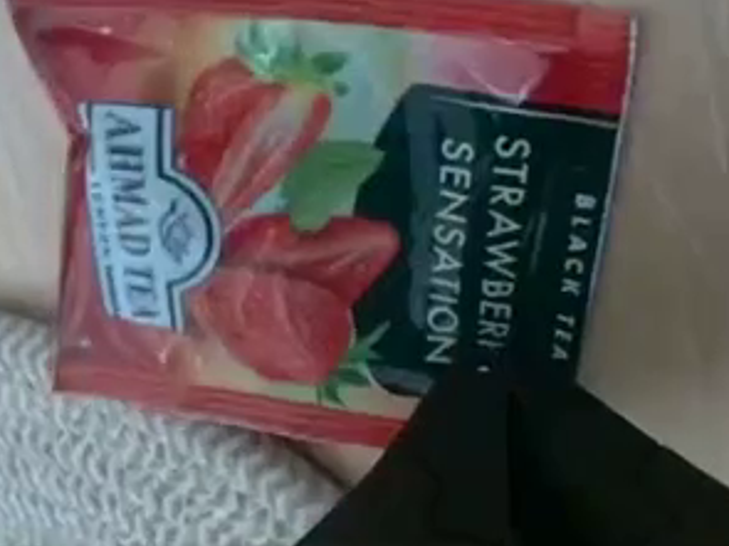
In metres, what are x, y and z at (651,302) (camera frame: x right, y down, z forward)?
(0.035, 0.004, 0.096)

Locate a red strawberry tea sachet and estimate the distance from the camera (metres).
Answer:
(334, 201), 0.099 metres

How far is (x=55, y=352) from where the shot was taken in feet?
0.425

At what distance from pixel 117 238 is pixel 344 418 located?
0.132 ft

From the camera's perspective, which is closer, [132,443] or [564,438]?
[564,438]

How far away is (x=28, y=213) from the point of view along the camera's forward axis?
140 mm

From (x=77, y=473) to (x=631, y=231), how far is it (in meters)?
0.109

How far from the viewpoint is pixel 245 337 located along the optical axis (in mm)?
113

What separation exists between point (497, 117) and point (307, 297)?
0.035 m

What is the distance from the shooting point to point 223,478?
0.131m

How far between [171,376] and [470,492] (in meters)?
0.066

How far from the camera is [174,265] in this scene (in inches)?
4.39

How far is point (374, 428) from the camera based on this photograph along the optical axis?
0.114 metres

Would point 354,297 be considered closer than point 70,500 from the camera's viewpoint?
Yes

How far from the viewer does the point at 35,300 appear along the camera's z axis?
0.150m

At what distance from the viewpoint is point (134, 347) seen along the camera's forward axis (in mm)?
121

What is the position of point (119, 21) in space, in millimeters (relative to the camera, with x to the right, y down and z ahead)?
(-30, -31, 98)

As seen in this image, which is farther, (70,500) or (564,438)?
(70,500)
